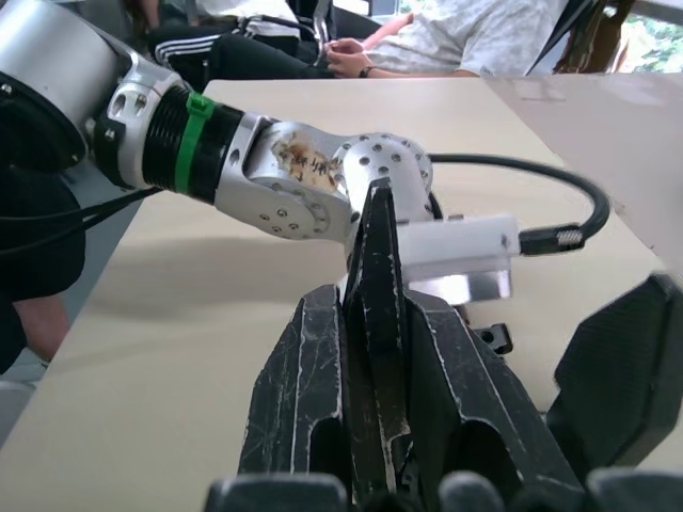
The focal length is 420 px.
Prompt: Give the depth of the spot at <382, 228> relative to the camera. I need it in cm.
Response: Depth: 8.0cm.

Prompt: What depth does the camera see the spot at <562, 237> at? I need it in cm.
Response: The camera is 14.2cm from the spot at <562, 237>.

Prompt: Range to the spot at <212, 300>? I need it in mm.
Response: It's about 261mm away.

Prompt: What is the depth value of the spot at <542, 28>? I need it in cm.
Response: Somewhere near 96.2cm.

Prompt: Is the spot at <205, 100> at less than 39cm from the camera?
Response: Yes

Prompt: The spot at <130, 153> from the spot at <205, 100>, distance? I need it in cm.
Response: The distance is about 4.7cm.

